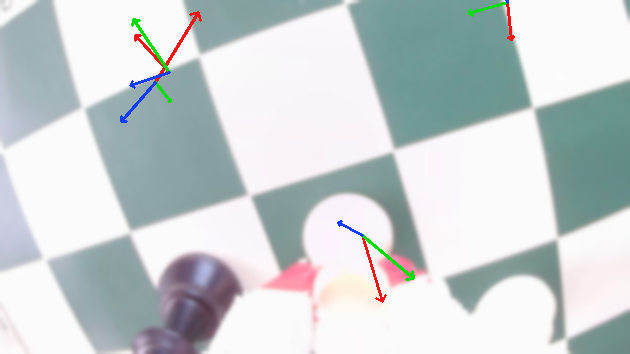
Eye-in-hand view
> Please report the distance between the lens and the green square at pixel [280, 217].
About 12.6 centimeters
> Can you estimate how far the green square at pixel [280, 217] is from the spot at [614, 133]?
About 9.3 centimeters
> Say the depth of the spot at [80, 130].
About 12.4 centimeters
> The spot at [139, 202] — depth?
About 12.8 centimeters
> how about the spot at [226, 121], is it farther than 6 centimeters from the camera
Yep
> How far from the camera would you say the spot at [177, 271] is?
About 12.6 centimeters
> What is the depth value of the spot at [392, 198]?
About 12.3 centimeters
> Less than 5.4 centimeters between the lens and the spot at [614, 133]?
Nope
